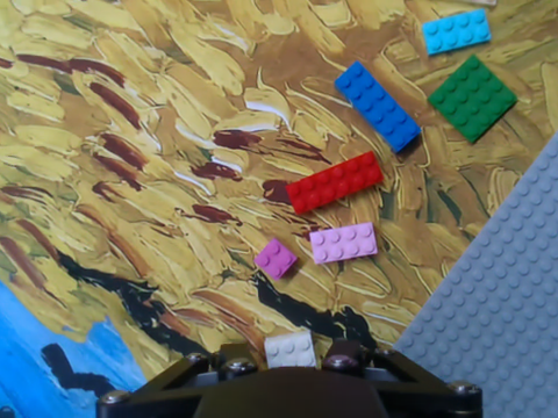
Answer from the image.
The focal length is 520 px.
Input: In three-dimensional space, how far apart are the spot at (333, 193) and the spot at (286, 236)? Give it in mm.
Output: Roughly 34 mm in a straight line.
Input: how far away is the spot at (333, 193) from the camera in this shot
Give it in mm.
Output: Around 259 mm.
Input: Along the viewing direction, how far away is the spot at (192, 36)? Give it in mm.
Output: 276 mm from the camera.
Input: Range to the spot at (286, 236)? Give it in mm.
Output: Its depth is about 271 mm.
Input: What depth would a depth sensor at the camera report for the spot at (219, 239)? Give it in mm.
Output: Around 274 mm.
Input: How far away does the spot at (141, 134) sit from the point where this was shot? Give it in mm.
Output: Roughly 278 mm from the viewpoint.
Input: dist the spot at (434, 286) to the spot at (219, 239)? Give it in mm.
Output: I'd say 113 mm.
